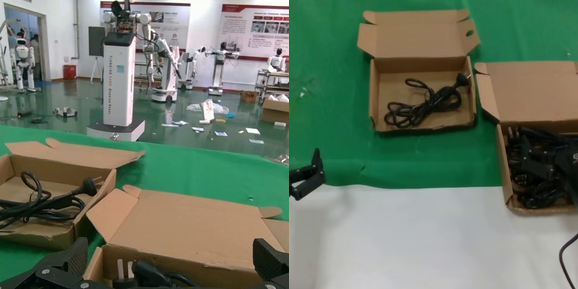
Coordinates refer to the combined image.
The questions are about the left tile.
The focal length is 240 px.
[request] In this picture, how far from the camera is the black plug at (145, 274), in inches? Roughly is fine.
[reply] 10 in
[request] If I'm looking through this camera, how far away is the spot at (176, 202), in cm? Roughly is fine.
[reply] 45 cm
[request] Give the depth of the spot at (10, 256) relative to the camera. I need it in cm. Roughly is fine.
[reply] 33 cm
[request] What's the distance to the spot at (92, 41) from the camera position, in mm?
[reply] 6877 mm
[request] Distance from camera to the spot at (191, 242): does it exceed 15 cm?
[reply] Yes
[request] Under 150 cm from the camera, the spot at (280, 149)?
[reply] No
